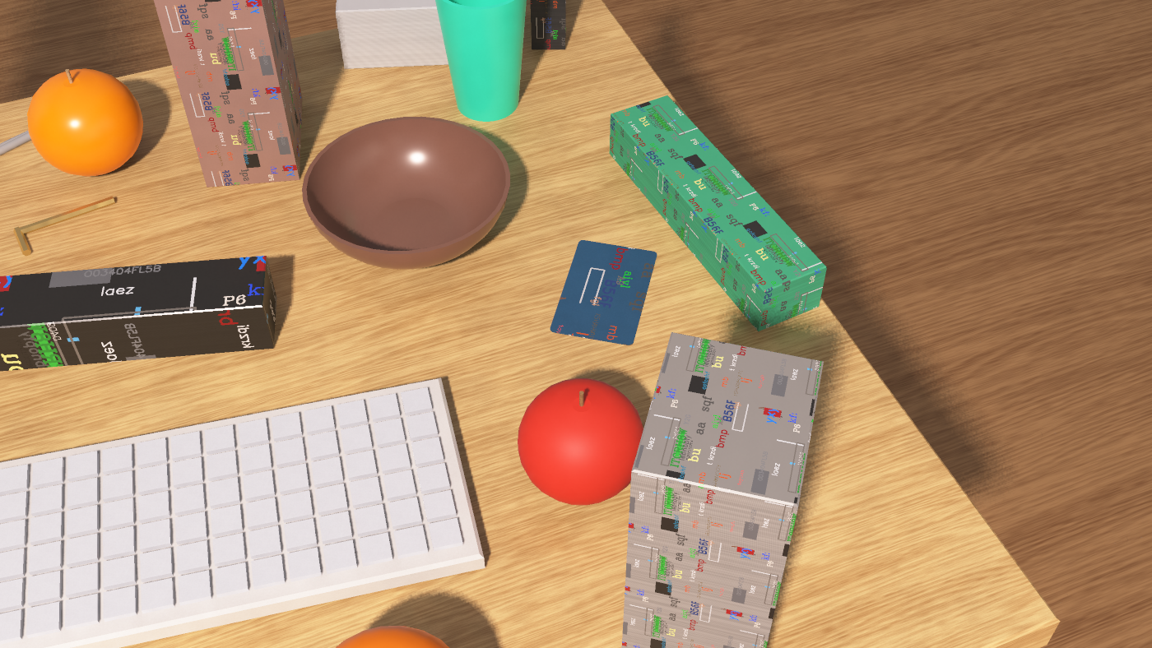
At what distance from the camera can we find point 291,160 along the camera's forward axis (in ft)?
2.93

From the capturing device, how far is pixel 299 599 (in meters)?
0.67

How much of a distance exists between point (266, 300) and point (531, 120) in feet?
0.88

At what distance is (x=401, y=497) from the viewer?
2.314 ft

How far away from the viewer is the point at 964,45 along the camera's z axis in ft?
7.03

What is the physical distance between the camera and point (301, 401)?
0.77m

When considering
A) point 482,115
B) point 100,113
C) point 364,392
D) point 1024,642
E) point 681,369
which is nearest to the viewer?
point 681,369

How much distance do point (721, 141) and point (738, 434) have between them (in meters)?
1.51

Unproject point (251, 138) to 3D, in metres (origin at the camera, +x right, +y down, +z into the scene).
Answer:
(-0.223, -0.127, 0.873)

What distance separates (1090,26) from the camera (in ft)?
7.15

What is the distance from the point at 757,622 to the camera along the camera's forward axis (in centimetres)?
55.7

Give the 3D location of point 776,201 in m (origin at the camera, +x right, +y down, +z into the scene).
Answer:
(0.296, -0.180, 1.879)

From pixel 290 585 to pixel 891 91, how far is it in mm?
1620

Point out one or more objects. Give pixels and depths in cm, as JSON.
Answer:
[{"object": "card", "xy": [604, 293], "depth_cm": 83.0}, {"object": "box", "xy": [717, 213], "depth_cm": 82.8}]

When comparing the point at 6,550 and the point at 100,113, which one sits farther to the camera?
the point at 100,113

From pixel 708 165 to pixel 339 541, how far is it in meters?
0.36

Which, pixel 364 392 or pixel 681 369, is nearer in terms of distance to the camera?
pixel 681 369

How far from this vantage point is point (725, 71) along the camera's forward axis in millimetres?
2093
